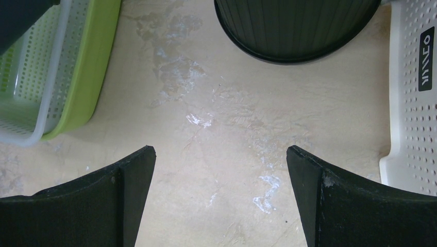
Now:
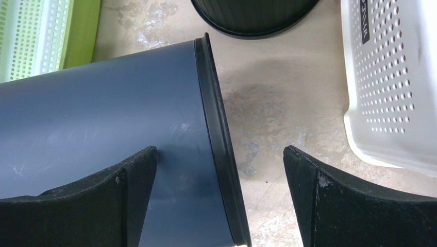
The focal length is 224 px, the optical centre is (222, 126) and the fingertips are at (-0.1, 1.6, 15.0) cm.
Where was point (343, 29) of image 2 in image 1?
[391, 66]
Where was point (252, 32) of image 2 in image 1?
[283, 58]
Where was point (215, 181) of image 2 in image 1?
out of view
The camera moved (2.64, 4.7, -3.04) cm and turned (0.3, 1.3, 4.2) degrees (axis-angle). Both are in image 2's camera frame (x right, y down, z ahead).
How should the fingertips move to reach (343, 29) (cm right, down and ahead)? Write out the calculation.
In image 1: (391, 66)
Lens distortion: small
Without the rotation = (391, 66) rotated by (-0.3, -1.3, -4.2) degrees = (378, 56)
Shift in x = 378 − 343 = 35 px
Pixels from centre = 378 − 222 = 156 px
Depth = (focal length × move right − pixels from centre × move ahead) ÷ shift = (224 × 2.64 − 156 × (-3.04)) ÷ 35 = (591.36 − (-474.24)) ÷ 35 = 1065.6 ÷ 35 = 30.4 cm
Right of the camera ≈ 16.8 cm
Down from the camera ≈ -13.4 cm
From the fingertips = (right, down, depth) − fingertips = (16.8, -13.4, 30.4) − (-0.1, 1.6, 15.0) = (16.9, -15.0, 15.4) cm
Between the fingers? no
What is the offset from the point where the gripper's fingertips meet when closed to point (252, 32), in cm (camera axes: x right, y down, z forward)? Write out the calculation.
In image 1: (283, 58)
Lens distortion: small
Without the rotation = (283, 58) rotated by (-0.3, -1.3, -4.2) degrees = (272, 56)
Shift in y = 56 − 32 = 24 px
Pixels from centre = 56 − 126 = -70 px
Depth = (focal length × move down − pixels from centre × move ahead) ÷ shift = (224 × 4.7 − (-70) × (-3.04)) ÷ 24 = (1052.8 − 212.8) ÷ 24 = 840 ÷ 24 = 35.0 cm
Right of the camera ≈ 4.7 cm
Down from the camera ≈ -14.8 cm
From the fingertips = (right, down, depth) − fingertips = (4.7, -14.8, 35.0) − (-0.1, 1.6, 15.0) = (4.8, -16.4, 20.0) cm
Between the fingers? no
